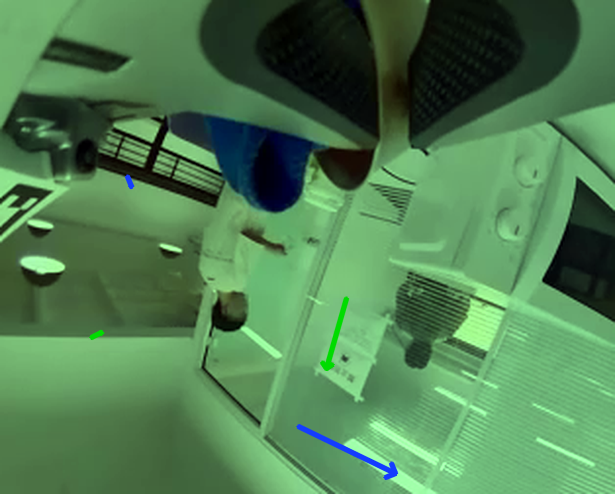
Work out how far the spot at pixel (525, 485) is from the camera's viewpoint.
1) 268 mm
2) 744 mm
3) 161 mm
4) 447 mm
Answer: 2)
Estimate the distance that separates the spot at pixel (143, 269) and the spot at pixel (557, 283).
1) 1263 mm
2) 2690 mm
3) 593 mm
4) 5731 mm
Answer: 4)
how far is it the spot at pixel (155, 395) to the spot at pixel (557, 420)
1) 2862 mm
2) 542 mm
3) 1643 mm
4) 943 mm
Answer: 1)
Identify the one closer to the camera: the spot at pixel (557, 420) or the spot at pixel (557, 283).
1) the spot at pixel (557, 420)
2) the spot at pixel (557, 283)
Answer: 2)
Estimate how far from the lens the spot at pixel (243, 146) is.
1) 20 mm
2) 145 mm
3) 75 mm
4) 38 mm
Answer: 2)
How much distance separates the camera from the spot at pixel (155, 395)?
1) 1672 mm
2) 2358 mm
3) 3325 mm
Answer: 2)
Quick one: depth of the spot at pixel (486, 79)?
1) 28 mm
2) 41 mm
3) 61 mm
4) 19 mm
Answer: 3)
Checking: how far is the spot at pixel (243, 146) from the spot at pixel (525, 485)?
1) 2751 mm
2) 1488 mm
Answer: 2)
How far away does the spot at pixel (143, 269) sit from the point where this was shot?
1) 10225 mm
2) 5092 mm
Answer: 2)
